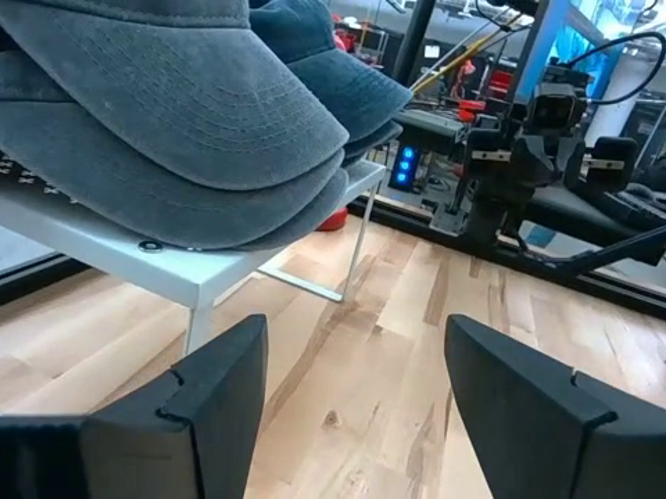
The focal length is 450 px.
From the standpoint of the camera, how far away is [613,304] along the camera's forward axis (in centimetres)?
66.4

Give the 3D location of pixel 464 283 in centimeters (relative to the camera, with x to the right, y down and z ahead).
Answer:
(16.9, 4.4, 58.6)

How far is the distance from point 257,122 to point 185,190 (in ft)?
0.141

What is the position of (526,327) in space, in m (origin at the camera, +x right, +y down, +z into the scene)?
(0.222, 0.090, 0.521)

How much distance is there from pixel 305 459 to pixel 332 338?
0.442ft

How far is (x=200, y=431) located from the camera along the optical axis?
0.062 meters

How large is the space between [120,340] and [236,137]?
0.232 meters

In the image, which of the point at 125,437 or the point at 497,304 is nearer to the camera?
the point at 125,437

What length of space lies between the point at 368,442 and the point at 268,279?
0.216m

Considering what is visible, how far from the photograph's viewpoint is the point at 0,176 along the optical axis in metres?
0.199

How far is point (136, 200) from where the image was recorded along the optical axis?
178mm

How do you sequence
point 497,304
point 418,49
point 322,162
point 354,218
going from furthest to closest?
point 418,49
point 354,218
point 497,304
point 322,162

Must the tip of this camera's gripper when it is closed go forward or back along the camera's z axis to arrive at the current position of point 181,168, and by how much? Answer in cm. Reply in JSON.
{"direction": "forward", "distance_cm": 6.9}

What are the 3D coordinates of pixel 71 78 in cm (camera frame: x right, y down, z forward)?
(-9.6, -6.3, 16.1)

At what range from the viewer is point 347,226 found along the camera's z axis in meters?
0.661

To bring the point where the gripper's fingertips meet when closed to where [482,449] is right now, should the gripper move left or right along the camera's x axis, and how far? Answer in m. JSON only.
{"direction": "right", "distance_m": 0.023}

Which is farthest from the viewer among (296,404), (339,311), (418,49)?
(418,49)

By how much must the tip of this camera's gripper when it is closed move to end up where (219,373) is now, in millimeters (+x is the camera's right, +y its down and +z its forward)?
(-25, 0, -37)

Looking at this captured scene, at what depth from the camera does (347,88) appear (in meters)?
0.350

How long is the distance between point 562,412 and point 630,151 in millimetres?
575

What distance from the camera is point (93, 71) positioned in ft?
0.535

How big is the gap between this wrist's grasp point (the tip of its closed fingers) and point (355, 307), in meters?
0.360

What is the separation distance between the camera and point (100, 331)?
1.137ft

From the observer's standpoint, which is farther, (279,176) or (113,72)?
(279,176)

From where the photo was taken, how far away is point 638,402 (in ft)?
0.215

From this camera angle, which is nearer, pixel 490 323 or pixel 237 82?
pixel 237 82

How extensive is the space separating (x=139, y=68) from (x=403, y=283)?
0.418m
